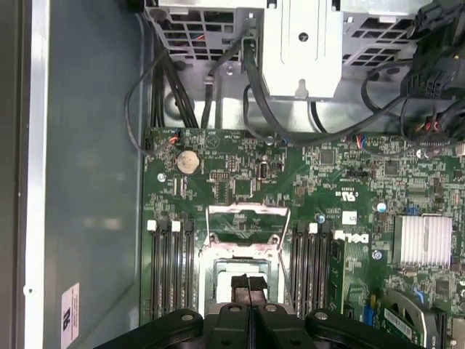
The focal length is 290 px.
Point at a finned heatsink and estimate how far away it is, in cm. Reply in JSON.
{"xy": [422, 238], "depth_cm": 25.1}
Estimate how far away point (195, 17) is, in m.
0.19
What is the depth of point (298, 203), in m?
0.26
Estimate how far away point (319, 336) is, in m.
0.10
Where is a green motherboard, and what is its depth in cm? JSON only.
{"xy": [236, 203], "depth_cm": 25.8}
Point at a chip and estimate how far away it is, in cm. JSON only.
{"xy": [327, 158], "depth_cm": 25.8}
